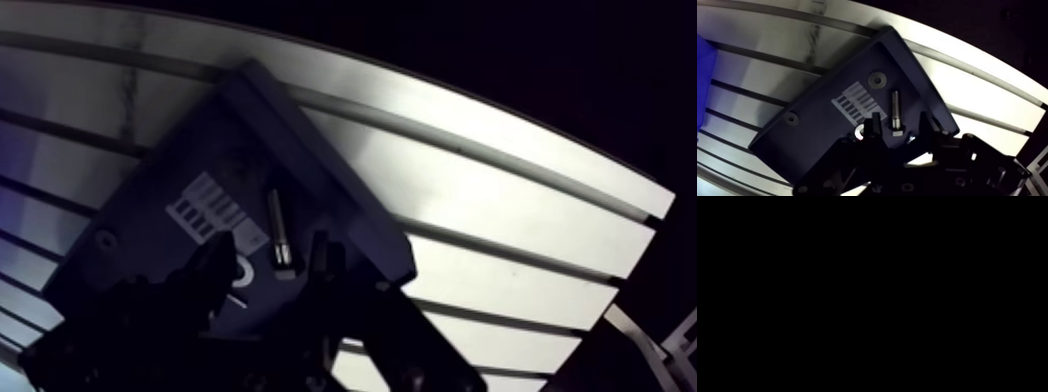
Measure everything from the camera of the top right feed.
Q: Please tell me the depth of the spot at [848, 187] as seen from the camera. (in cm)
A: The camera is 23.3 cm from the spot at [848, 187].
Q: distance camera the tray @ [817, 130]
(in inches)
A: The camera is 8.7 in from the tray @ [817, 130].
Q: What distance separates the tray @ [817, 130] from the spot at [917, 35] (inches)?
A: 5.8 in or so.
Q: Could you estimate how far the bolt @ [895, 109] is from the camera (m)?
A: Maybe 0.194 m.
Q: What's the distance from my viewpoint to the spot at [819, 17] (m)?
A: It's 0.174 m away.
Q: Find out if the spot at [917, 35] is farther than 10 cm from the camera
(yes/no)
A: Yes.
